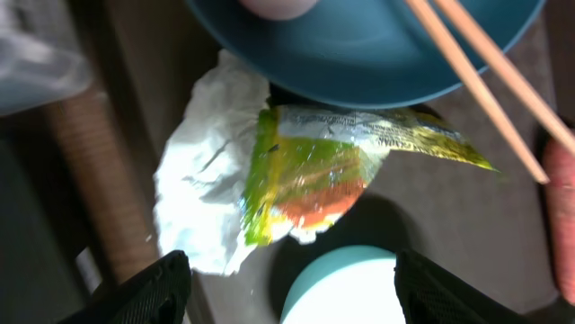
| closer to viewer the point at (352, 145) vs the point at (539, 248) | the point at (352, 145) |
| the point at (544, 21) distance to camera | 196 millimeters |
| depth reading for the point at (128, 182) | 178 millimeters |
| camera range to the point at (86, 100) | 170 millimeters |
